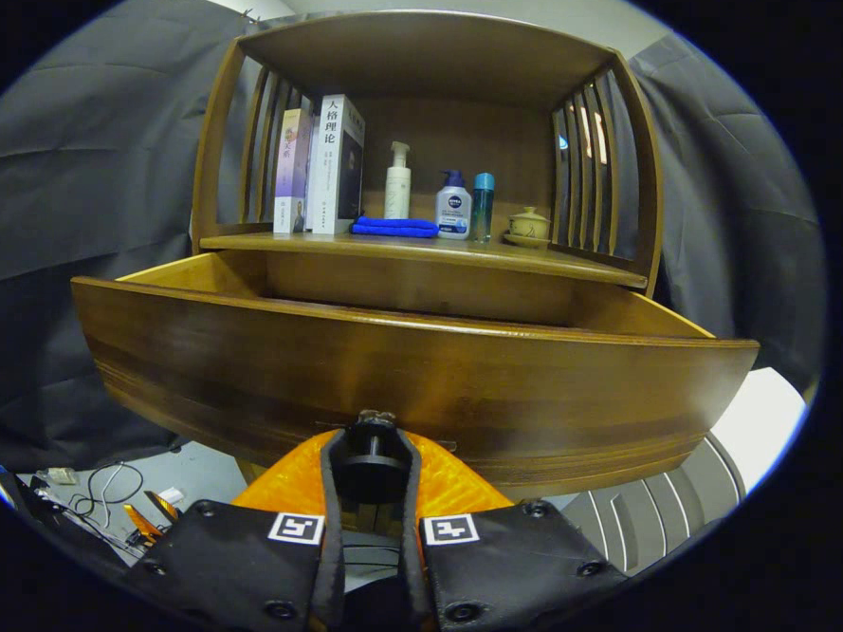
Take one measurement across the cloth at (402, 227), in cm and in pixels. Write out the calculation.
Physical size ≈ 13.8 cm
Edge pixels: (352, 225), (440, 230)
Size in pixels = √((440 − 352)² + (230 − 225)²) = 88 px
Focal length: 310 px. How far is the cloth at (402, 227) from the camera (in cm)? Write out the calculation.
Distance from the camera = focal length × physical size / size in pixels = 310 × 13.8 / 88 = 48.6 cm
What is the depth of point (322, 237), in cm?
36.9
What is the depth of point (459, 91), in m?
0.47
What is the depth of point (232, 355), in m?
0.15
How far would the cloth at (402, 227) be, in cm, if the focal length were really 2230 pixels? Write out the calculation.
Distance from the camera = focal length × physical size / size in pixels = 2230 × 13.8 / 88 = 349.7 cm
